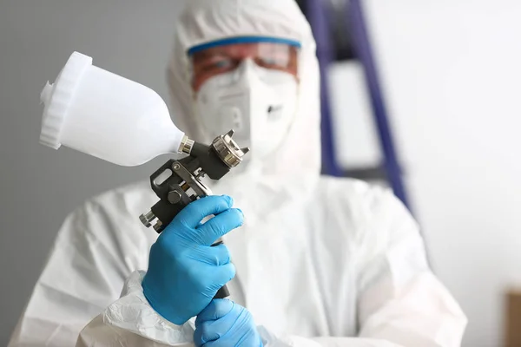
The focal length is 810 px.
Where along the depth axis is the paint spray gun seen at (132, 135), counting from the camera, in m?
0.744

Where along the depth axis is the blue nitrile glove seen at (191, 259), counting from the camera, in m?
0.779

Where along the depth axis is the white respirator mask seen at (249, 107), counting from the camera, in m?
0.998

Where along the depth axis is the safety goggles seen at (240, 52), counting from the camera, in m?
1.027

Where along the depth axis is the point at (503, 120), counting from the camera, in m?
1.354

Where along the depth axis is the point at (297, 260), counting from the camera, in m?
1.005

